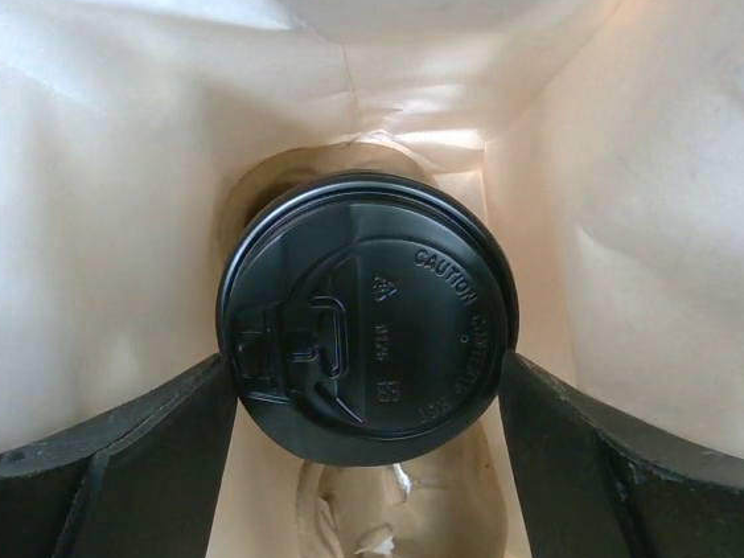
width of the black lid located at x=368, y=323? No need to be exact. Probably around 3 in.
